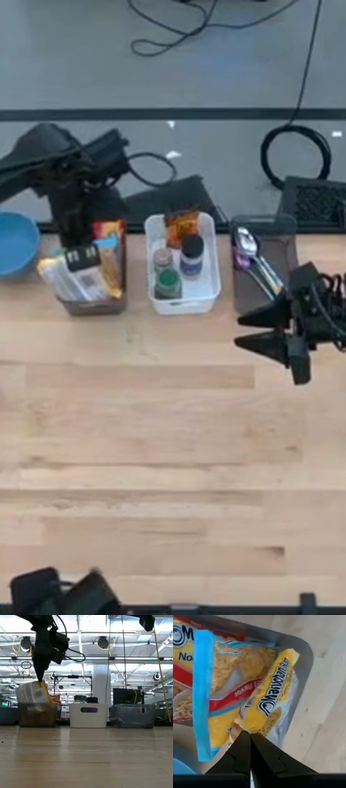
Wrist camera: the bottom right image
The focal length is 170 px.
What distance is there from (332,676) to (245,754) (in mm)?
259

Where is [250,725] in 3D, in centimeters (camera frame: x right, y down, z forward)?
(-0.6, 1.6, 11.4)

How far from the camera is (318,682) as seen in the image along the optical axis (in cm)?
29.3

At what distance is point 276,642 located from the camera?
25.0 cm

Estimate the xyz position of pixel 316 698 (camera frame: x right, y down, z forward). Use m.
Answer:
(0.091, -0.005, 0.302)

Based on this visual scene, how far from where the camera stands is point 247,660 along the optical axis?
0.525 ft

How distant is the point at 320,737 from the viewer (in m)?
0.331

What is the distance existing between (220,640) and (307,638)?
6.54 inches

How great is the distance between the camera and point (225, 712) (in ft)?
0.496

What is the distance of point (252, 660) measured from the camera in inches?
6.43

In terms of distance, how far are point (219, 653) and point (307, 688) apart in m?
0.188

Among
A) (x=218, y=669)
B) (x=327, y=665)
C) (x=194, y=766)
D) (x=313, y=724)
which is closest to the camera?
(x=218, y=669)

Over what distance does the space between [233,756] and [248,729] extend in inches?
1.71

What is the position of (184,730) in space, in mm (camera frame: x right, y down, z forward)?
(-124, 48, 267)

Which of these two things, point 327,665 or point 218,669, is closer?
point 218,669

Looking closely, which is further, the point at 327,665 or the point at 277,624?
the point at 327,665

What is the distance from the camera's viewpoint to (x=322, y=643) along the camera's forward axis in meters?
0.273

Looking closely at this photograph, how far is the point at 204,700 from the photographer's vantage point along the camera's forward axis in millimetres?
141

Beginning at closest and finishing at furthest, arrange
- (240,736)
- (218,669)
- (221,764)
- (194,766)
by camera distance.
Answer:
(221,764) → (240,736) → (218,669) → (194,766)

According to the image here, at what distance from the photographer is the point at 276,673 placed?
139mm

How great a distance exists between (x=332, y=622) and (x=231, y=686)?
0.196 meters

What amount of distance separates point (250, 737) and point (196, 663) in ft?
0.257
